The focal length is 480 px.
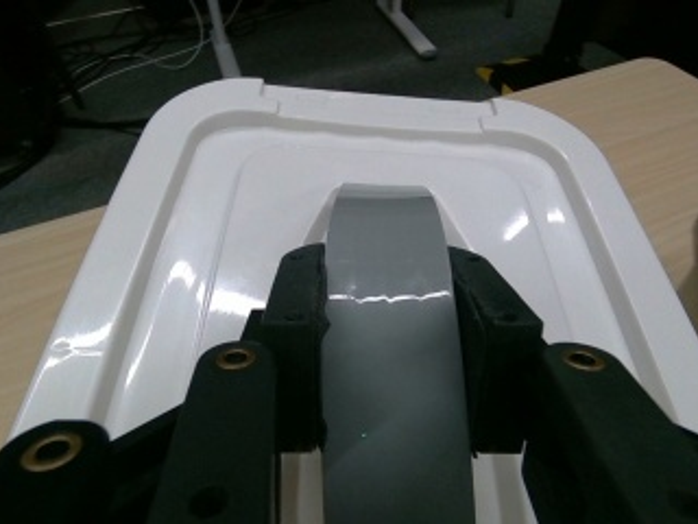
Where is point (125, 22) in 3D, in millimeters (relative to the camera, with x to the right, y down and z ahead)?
(-1011, -1081, 2109)

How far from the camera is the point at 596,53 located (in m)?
1.57

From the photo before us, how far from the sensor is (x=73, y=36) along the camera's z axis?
2.04 metres

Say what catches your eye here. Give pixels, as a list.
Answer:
- grey handle (387, 328)

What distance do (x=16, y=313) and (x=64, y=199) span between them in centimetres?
119.6

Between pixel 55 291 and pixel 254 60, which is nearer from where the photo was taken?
pixel 55 291

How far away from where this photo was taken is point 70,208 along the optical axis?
136.6 cm

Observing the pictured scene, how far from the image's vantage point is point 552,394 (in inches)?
2.66

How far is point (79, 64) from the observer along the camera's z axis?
74.89 inches

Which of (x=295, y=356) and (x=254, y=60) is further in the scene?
(x=254, y=60)

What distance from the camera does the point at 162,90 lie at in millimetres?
1754

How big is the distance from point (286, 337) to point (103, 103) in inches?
77.10

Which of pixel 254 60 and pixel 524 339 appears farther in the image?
pixel 254 60

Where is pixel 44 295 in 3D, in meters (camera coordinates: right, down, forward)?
(-0.249, 0.028, 0.380)

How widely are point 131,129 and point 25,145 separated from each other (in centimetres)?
33.5

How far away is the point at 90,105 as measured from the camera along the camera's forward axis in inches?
67.04

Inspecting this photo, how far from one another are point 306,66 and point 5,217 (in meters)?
1.16

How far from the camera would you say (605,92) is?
1.790ft
